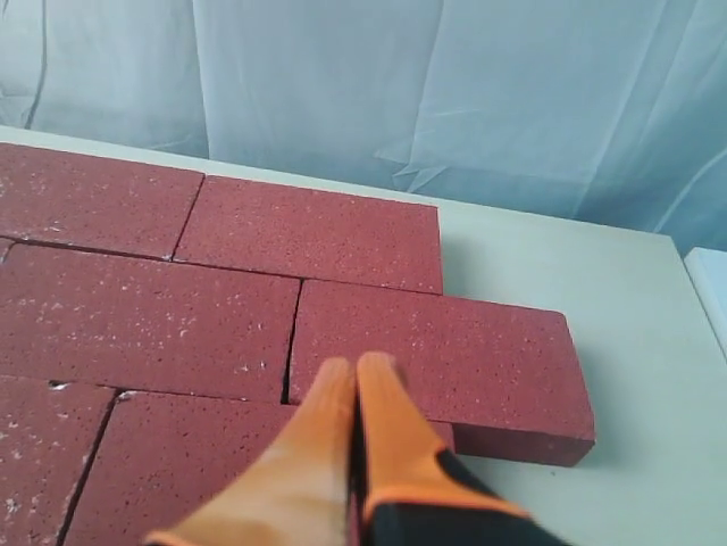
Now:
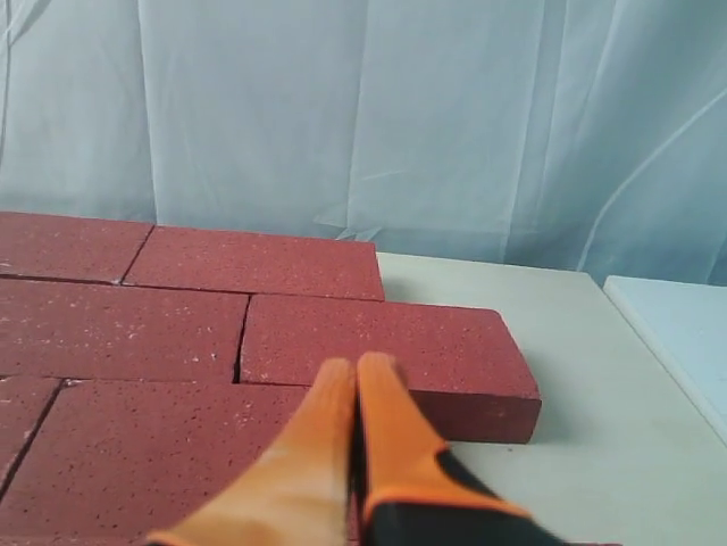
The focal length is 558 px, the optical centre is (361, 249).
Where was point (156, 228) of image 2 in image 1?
[207, 178]
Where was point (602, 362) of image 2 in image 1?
[668, 365]
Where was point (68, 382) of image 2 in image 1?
[122, 394]
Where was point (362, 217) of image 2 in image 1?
[428, 155]
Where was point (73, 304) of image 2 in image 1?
[124, 286]
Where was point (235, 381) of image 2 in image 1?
[284, 401]
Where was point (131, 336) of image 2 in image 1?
[182, 333]
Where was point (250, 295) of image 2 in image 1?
[302, 280]
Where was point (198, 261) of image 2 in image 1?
[249, 229]
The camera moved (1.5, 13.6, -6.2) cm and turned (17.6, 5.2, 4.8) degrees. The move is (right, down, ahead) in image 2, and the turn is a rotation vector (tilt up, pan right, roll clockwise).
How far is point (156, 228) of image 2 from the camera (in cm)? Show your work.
In image 1: (207, 178)
Lens distortion: small
Without the rotation = (207, 178) rotated by (-17.6, -5.2, -4.8) degrees = (150, 367)
Shift in y = 367 - 228 = 139 px
Pixels from centre = 367 - 249 = 118 px
Depth = (focal length * move down - pixels from centre * move ahead) / shift = (558 * 13.6 - 118 * (-6.2)) / 139 = (7588.8 - (-731.6)) / 139 = 8320.4 / 139 = 59.9 cm
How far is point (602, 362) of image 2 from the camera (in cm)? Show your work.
In image 1: (668, 365)
Lens distortion: small
Without the rotation = (668, 365) rotated by (-17.6, -5.2, -4.8) degrees = (651, 524)
Shift in y = 524 - 362 = 162 px
Pixels from centre = 524 - 249 = 275 px
Depth = (focal length * move down - pixels from centre * move ahead) / shift = (558 * 13.6 - 275 * (-6.2)) / 162 = (7588.8 - (-1705)) / 162 = 9293.8 / 162 = 57.4 cm
